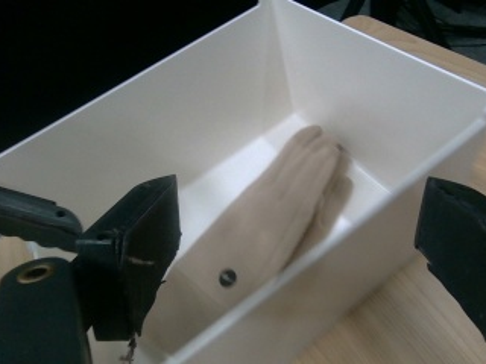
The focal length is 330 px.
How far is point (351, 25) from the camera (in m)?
0.488
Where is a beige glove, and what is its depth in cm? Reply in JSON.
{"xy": [240, 254], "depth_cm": 28.1}
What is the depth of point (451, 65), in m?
0.393
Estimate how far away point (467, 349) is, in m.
0.231
